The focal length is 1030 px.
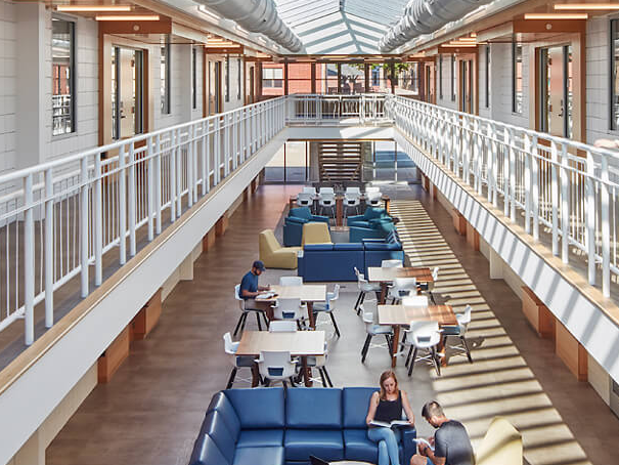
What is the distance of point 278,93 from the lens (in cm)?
5149

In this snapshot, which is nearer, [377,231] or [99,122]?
[99,122]

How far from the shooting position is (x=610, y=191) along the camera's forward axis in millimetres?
6862

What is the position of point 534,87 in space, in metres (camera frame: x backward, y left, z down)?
(-20.72, -4.51, -2.90)

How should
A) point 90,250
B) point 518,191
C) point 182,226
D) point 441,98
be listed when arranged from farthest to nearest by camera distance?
1. point 441,98
2. point 518,191
3. point 182,226
4. point 90,250

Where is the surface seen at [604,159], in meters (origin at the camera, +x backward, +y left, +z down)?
(-6.98, -2.00, -0.50)

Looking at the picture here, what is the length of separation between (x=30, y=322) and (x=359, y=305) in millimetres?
13482

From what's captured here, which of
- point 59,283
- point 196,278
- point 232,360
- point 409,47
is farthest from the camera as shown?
point 409,47

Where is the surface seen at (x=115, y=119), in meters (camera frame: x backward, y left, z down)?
(-18.80, 3.48, -2.02)

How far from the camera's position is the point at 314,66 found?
50.4m

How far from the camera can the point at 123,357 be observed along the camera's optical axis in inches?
598

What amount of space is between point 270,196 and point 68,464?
30131 millimetres

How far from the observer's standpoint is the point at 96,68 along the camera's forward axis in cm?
1722

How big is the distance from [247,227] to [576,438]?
773 inches

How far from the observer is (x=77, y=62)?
15839 mm

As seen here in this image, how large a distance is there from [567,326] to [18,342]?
12.9 feet

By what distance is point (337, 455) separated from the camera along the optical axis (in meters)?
11.0

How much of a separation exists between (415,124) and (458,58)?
36.0ft

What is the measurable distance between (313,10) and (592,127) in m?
18.8

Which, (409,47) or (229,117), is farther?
(409,47)

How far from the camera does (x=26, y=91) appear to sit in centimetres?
1361

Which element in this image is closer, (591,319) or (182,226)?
(591,319)

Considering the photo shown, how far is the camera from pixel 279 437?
11.3 m
